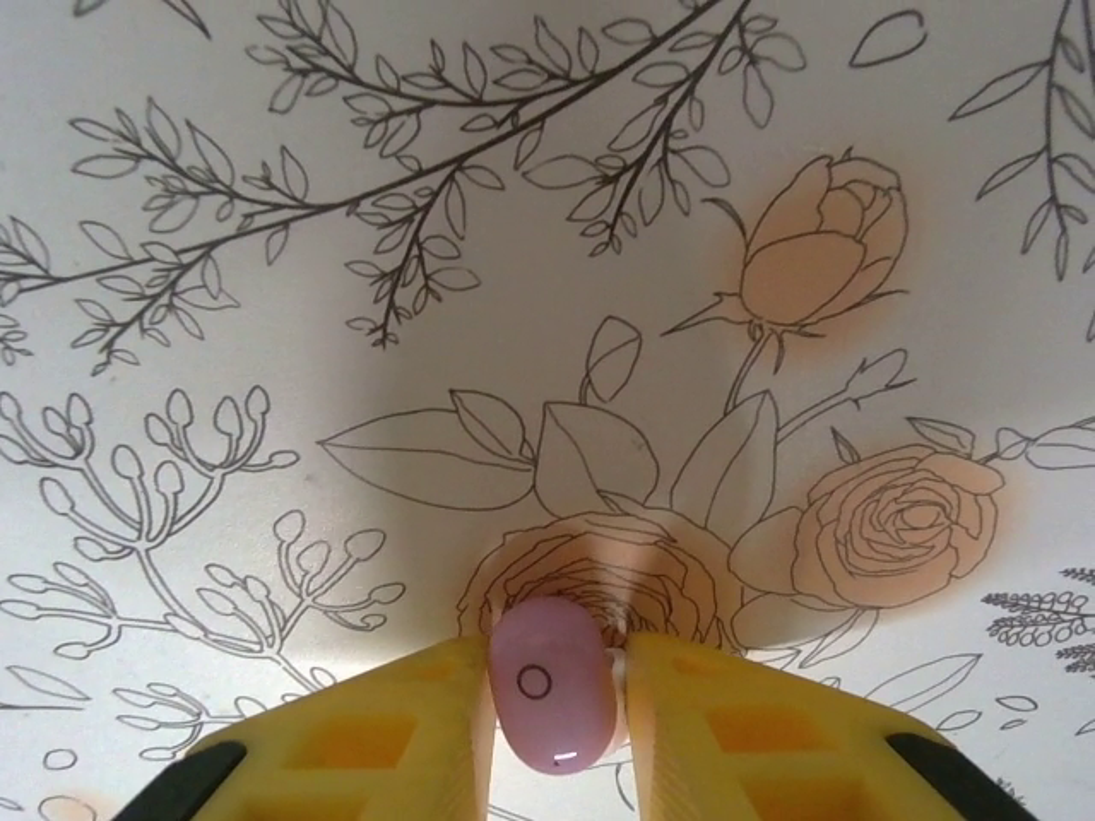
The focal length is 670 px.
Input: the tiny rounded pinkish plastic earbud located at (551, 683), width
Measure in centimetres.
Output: A gripper closing on the tiny rounded pinkish plastic earbud located at (551, 683) needs an opening of about 1.6 cm.
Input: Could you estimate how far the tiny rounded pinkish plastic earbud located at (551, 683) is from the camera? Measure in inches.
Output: The tiny rounded pinkish plastic earbud located at (551, 683) appears at a camera distance of 3.3 in.
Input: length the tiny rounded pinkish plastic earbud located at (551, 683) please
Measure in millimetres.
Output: The estimate for the length of the tiny rounded pinkish plastic earbud located at (551, 683) is 24 mm.
